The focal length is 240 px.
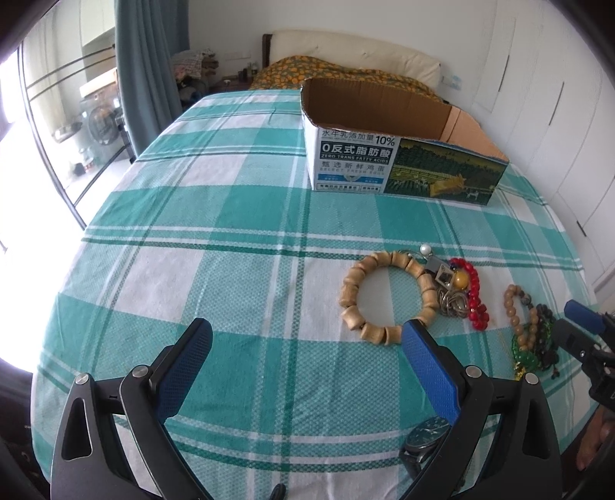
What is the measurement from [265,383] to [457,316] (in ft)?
0.568

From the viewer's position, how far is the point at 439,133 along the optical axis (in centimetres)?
37.8

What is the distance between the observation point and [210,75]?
1.666 m

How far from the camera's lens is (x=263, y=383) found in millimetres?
144

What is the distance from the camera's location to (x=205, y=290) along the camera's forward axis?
0.605ft

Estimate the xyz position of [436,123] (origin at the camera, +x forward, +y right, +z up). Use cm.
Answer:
(36.0, 25.5, 25.7)

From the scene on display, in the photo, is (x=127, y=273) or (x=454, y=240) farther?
(x=454, y=240)

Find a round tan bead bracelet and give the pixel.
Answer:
[522,315]

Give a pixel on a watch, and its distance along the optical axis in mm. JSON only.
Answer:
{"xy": [427, 439], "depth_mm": 111}

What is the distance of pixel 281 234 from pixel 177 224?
115mm

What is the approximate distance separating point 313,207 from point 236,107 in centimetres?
38.9

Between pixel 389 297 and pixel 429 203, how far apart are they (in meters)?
0.159

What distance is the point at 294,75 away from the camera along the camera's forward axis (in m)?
1.507

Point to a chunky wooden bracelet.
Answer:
(388, 294)

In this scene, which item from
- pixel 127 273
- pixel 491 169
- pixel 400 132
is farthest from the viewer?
pixel 400 132

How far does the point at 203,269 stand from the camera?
196 mm

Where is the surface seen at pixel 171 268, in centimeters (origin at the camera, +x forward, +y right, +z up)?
(19.4, -12.3, -1.3)

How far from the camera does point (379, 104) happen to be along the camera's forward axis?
13.48 inches

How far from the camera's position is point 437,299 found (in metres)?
0.179

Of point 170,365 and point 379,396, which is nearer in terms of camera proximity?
point 170,365

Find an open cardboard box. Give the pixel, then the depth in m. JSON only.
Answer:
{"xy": [384, 162], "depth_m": 0.235}

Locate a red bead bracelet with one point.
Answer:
(477,296)
